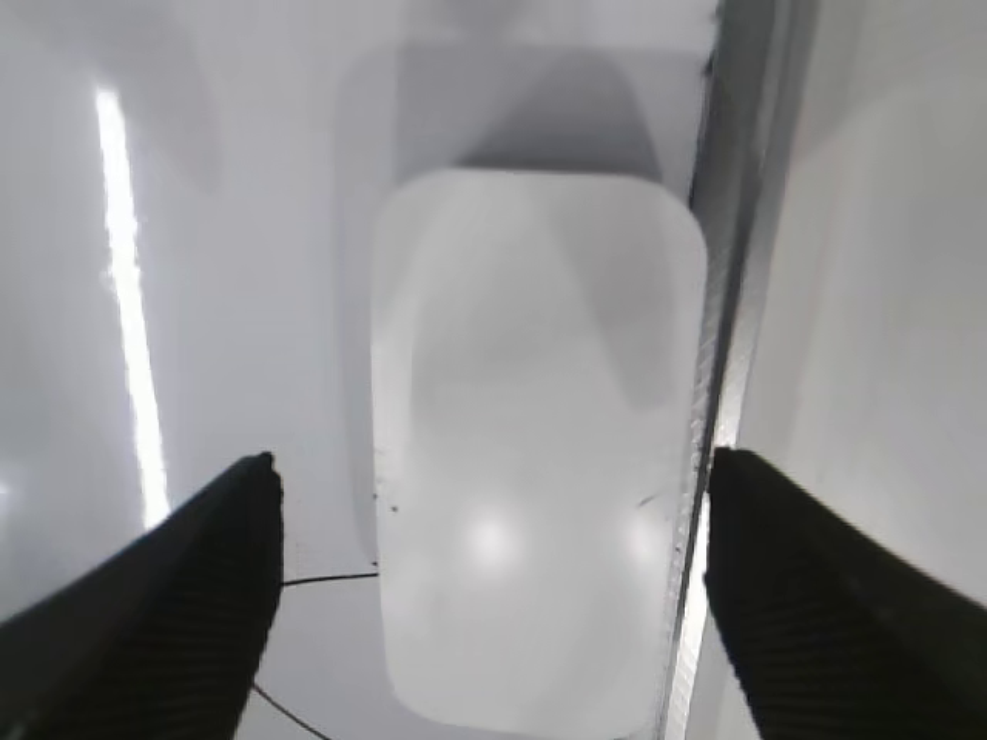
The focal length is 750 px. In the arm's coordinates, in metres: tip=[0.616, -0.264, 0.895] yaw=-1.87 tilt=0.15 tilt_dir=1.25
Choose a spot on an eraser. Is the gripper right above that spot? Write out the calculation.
Eraser: at (532, 447)
Going straight down, the gripper lands at: (515, 384)
Offset right in the image ≈ 0.003 m
Offset up in the image ≈ -0.015 m
Image right, in the arm's axes = (cos(yaw), sin(yaw)) = (cos(-1.87), sin(-1.87)) = (-0.295, -0.956)
Image up, in the arm's axes = (-sin(yaw), cos(yaw)) = (0.956, -0.295)
Move = offset right × image right + offset up × image up = 0.003 × (-0.295, -0.956) + (-0.015) × (0.956, -0.295) = (-0.015, 0.002) m
Goal = tip + move = (0.616, -0.264) + (-0.015, 0.002) = (0.601, -0.262) m
Length of the move = √((-0.015)² + 0.002²) = 0.015 m
Lined up (within 0.02 m)? 0.015 < 0.02, so yes
